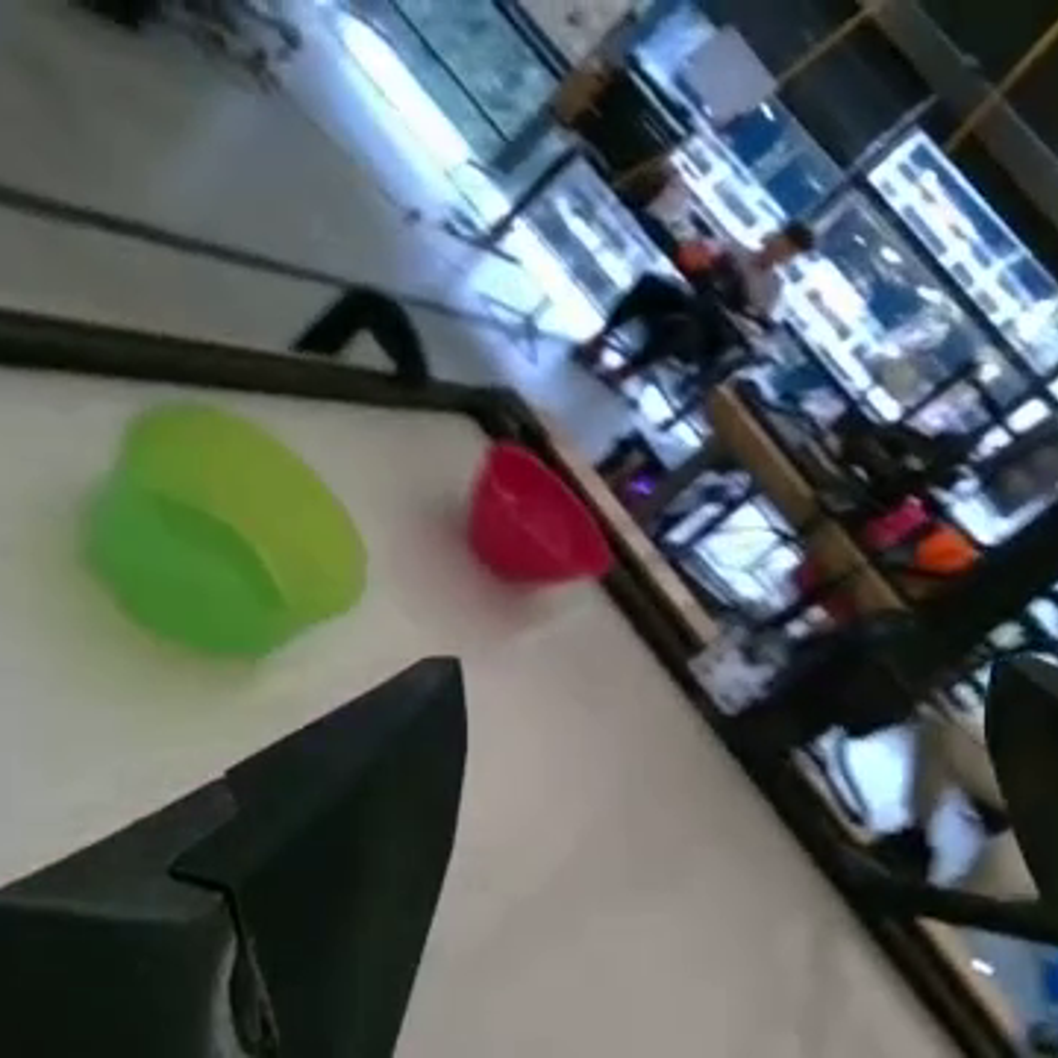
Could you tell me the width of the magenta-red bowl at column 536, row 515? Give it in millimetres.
98 mm.

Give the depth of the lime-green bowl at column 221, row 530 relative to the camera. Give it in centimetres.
41.7 cm.

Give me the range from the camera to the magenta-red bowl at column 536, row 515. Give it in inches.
26.9 in.

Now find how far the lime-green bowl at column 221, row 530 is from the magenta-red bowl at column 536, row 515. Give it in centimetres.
28.8 cm.

